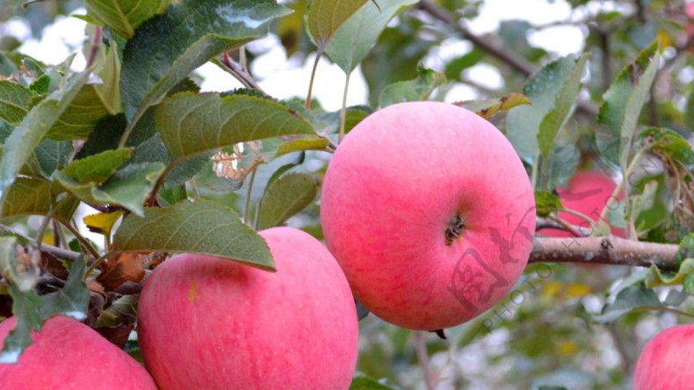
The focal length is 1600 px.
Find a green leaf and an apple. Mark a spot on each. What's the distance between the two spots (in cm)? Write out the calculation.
Green leaf: pixel (191, 40), depth: about 56.9 cm
Apple: pixel (427, 215), depth: about 60.7 cm
Offset across the image: about 10.4 cm
Depth offset = 60.7 - 56.9 = 3.8 cm
Distance = sqrt(offset across the image^2 + depth offset^2) = sqrt(10.4^2 + 3.8^2) = 11.1 cm
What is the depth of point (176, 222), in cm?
55.9
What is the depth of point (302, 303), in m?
0.589
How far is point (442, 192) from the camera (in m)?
0.605
